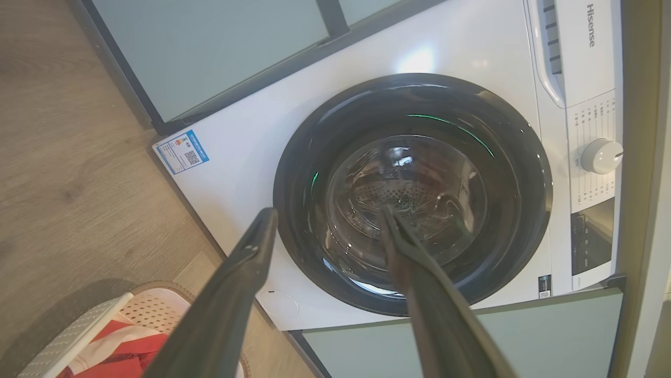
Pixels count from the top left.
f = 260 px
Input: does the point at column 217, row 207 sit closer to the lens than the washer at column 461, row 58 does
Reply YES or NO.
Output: NO.
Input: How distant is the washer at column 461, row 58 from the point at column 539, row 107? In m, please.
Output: Somewhere around 0.152 m.
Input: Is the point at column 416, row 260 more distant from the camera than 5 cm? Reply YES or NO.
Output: YES.
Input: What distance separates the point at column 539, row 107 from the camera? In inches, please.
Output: Its depth is about 15.1 in.
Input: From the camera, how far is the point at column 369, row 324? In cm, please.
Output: I'd say 65.7 cm.
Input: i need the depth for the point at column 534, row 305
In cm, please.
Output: That's 53.9 cm.
